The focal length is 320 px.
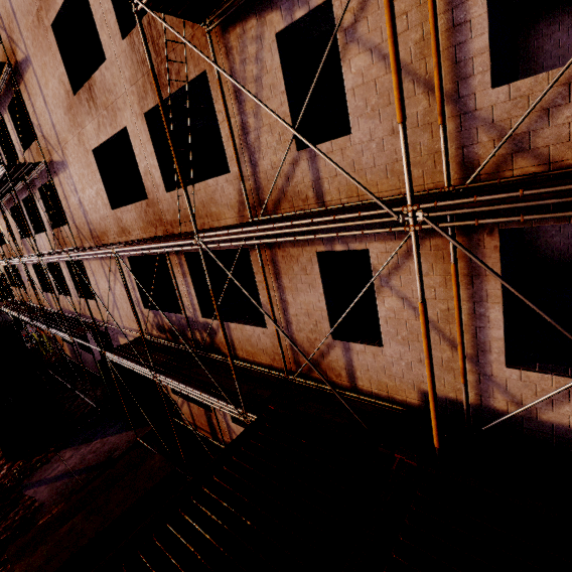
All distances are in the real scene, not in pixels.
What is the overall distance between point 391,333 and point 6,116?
21151 millimetres

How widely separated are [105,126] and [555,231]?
1488 cm

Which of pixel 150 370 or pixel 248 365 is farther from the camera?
pixel 150 370

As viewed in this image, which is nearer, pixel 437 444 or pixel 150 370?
pixel 437 444

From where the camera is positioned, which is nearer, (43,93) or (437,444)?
(437,444)

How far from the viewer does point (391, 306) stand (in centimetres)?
604

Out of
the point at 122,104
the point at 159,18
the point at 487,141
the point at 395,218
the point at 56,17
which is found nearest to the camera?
the point at 395,218

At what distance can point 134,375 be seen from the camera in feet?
47.1

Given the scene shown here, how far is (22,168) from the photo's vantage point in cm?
1405

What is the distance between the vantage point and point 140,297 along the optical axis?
12.8 meters

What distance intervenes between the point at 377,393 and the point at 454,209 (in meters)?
4.78

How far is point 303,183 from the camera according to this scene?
625 centimetres

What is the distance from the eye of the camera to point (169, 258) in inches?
391

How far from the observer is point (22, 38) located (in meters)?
11.6

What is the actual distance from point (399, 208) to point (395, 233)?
6.60 ft

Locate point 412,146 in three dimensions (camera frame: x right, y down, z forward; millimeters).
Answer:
(1903, -2114, 4859)

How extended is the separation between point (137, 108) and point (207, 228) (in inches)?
157

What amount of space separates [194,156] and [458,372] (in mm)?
14003

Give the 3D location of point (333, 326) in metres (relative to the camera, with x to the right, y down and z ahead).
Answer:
(0.99, 0.84, 6.83)

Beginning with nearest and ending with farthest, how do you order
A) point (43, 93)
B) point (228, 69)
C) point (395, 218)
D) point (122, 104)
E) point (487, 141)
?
point (395, 218)
point (487, 141)
point (228, 69)
point (122, 104)
point (43, 93)

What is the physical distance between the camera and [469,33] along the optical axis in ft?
13.1

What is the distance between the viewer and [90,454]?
43.8 ft

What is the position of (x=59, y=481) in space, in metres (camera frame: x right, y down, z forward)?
(-8.69, 7.49, 12.37)
